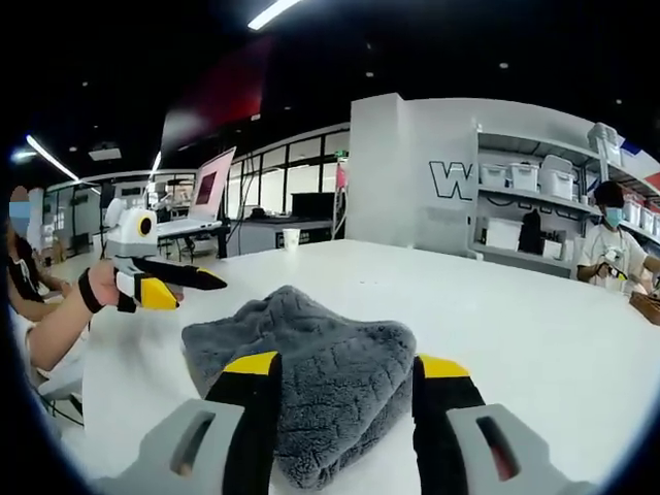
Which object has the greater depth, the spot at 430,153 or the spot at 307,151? the spot at 307,151
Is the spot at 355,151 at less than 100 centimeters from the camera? no
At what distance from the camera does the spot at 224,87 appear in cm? about 47.4 centimeters
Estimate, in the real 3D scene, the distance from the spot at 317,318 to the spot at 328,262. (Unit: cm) about 50.3 centimeters
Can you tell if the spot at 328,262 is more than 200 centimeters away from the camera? no
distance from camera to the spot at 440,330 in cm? about 31.1 centimeters
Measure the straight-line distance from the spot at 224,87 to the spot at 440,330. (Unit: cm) about 88.8 centimeters
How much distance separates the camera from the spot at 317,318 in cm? about 22.5 centimeters
